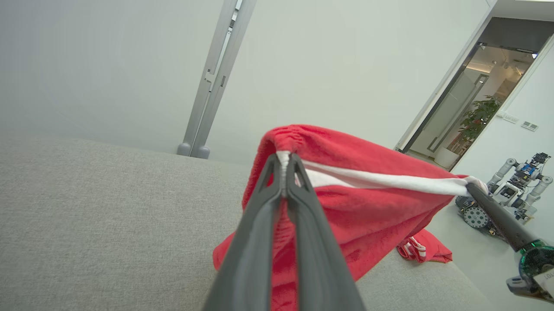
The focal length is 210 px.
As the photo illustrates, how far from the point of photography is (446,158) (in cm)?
387.9

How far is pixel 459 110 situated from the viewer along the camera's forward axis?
3670mm

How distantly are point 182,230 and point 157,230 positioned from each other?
3.0cm

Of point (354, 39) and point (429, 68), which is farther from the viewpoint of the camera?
point (429, 68)

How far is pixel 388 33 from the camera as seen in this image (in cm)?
79.3

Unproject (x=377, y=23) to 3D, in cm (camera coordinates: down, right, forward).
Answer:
(-45.4, 36.2, 75.5)

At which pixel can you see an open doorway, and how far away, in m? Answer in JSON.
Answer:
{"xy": [489, 86], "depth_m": 3.328}

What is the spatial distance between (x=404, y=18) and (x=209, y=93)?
77.7 centimetres

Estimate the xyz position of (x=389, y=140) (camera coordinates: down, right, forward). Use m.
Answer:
(-0.039, 0.587, 1.103)

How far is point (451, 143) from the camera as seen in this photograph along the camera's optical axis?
3.860 metres

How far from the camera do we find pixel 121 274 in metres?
0.204

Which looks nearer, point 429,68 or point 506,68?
point 429,68

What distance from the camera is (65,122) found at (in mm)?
574

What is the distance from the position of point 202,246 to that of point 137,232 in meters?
0.078

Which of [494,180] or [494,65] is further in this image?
[494,65]

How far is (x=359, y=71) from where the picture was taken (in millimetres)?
831

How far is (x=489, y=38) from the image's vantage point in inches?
120.32

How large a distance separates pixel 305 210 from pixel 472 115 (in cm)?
479.0
